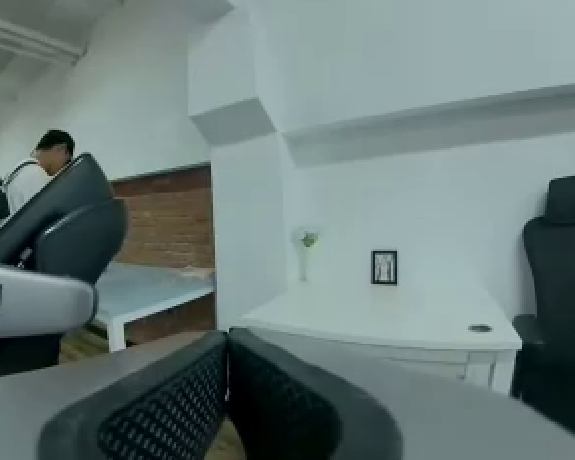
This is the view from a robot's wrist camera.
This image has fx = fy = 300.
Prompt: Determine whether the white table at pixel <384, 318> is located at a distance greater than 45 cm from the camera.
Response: Yes.

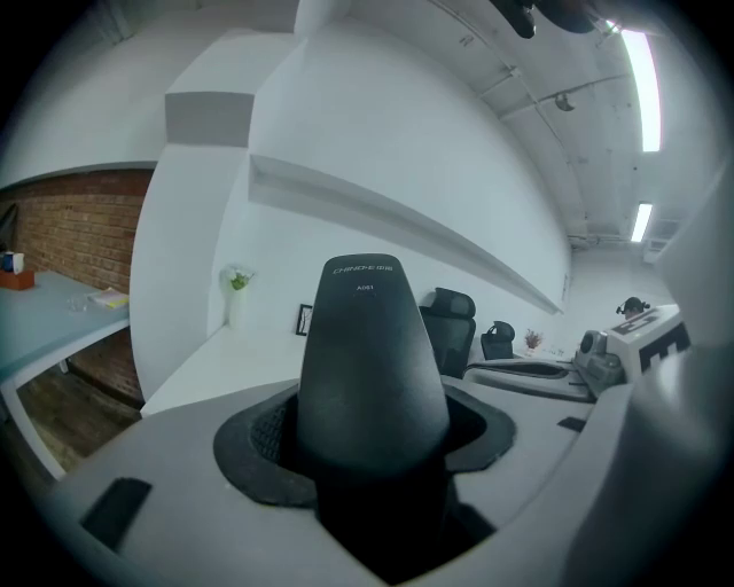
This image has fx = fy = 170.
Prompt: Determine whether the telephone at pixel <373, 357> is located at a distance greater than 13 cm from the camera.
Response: No.

